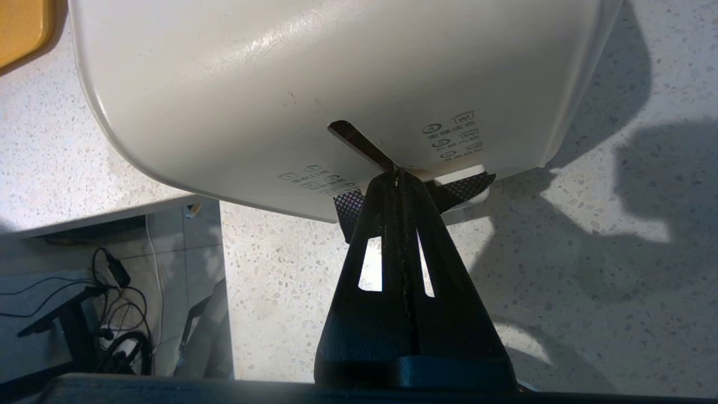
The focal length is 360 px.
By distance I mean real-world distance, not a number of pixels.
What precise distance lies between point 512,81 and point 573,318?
164mm

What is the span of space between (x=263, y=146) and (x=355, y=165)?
0.031 metres

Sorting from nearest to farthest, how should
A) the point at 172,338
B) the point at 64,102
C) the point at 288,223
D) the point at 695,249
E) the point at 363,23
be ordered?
the point at 363,23 < the point at 695,249 < the point at 288,223 < the point at 64,102 < the point at 172,338

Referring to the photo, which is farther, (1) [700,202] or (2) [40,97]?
(2) [40,97]

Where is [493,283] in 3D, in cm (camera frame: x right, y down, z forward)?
(7.6, 4.7, 20.9)

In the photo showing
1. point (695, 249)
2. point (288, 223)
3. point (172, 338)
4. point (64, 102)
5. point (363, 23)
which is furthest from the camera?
point (172, 338)

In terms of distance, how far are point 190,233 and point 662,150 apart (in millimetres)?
1469

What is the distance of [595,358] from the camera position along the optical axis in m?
0.188

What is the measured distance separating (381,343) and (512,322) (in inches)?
6.18

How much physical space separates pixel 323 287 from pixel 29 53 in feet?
1.290

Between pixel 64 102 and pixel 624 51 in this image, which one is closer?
pixel 624 51

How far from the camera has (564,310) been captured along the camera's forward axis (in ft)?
0.641

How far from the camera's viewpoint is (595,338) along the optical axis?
18.9cm

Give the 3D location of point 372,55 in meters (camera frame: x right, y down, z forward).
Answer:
(0.002, -0.029, 0.072)

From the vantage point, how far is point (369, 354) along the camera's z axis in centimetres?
7.3

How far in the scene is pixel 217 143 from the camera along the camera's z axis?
3.51 inches

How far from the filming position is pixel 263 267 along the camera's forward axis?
0.263 m

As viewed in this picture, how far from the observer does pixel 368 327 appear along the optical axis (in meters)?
0.078

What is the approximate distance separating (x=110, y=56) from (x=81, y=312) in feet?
6.162

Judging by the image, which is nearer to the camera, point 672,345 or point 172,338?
point 672,345

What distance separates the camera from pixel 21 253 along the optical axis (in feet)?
5.224

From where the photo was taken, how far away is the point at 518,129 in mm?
109

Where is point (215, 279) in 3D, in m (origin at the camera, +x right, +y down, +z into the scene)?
(-0.538, 0.285, 1.341)
